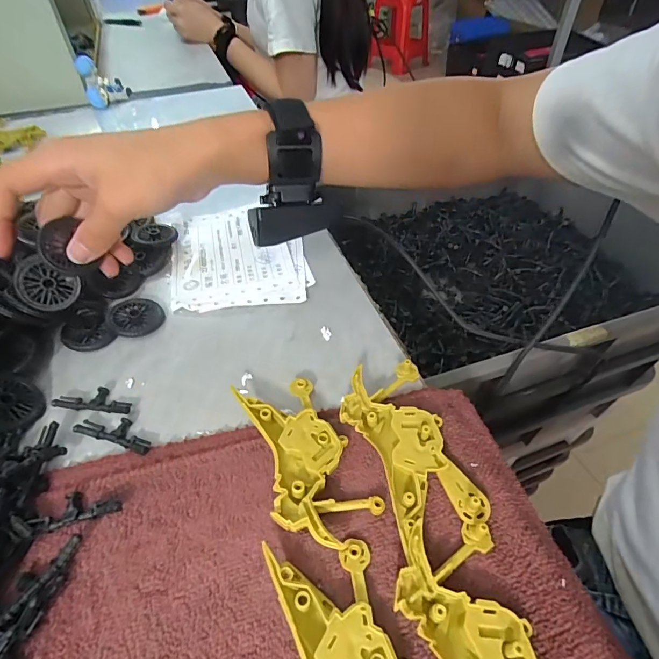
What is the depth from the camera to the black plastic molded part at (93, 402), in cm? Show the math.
Edge pixels: (52, 400), (132, 406)
Physical size across the view ≈ 5.0 cm
Size in pixels = √((132 - 52)² + (406 - 400)²) = 80 px
Focal length ≈ 410 px
Distance = focal length × physical size / size in pixels = 410 × 5.0 / 80 = 25.6 cm
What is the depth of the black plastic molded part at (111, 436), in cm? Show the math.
Edge pixels: (75, 424), (150, 450)
Physical size across the view ≈ 4.7 cm
Size in pixels = √((150 - 75)² + (450 - 424)²) = 79 px
Distance = focal length × physical size / size in pixels = 410 × 4.7 / 79 = 24.4 cm
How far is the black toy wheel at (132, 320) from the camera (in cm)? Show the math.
Edge pixels: (105, 322), (165, 313)
Physical size across the view ≈ 4.5 cm
Size in pixels = √((165 - 105)² + (322 - 313)²) = 61 px
Distance = focal length × physical size / size in pixels = 410 × 4.5 / 61 = 30.2 cm
